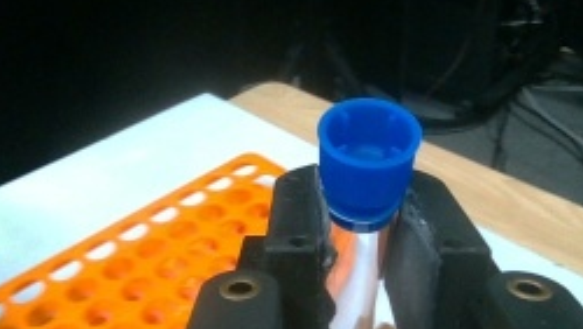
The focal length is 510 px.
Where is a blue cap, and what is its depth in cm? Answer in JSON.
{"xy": [369, 129], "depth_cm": 8.5}
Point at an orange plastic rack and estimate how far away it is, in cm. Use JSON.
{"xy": [101, 302], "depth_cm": 27.4}
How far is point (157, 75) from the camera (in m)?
1.318
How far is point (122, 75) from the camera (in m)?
1.236
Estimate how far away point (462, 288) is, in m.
0.075
